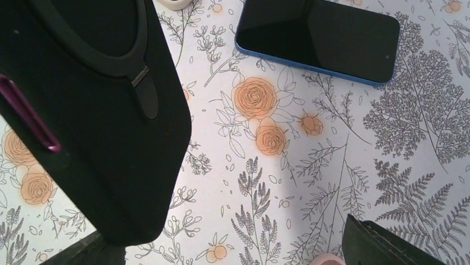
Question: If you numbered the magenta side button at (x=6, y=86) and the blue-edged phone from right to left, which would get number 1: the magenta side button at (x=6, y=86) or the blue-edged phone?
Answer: the blue-edged phone

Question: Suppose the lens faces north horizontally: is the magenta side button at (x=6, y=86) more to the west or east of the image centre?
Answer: west

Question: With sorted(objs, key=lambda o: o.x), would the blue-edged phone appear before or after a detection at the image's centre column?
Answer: after

